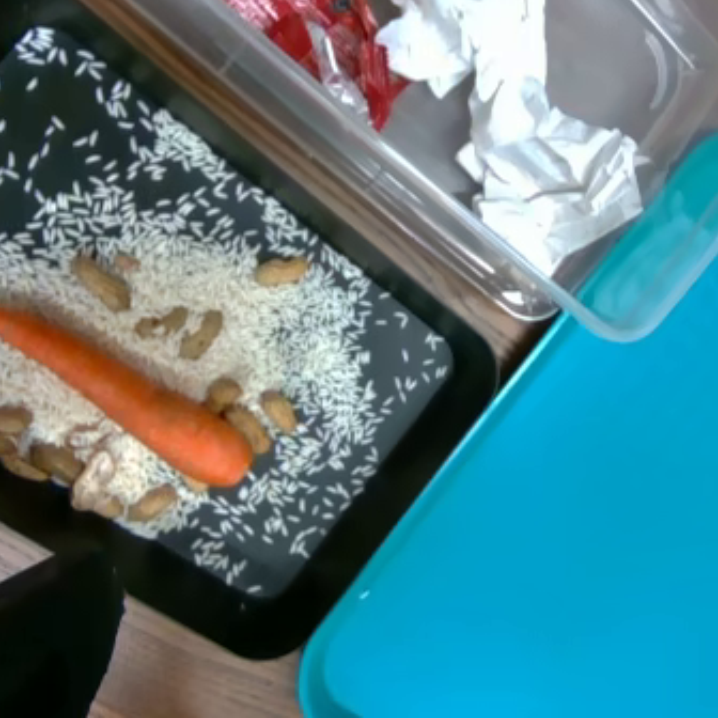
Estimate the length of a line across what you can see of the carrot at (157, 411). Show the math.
Actual size ~ 12.1 cm
Edges: (18, 308), (243, 475)
Apparent size = sqrt((243 - 18)**2 + (475 - 308)**2) = 280 px
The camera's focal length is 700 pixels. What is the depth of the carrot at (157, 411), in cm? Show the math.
Distance = focal length * actual size / apparent size = 700 * 12.1 / 280 = 30.2 cm
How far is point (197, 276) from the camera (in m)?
0.324
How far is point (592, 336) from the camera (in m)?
0.389
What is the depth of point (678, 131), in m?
0.381
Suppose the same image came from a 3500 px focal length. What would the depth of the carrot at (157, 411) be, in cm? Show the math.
Distance = focal length * actual size / apparent size = 3500 * 12.1 / 280 = 151.2 cm
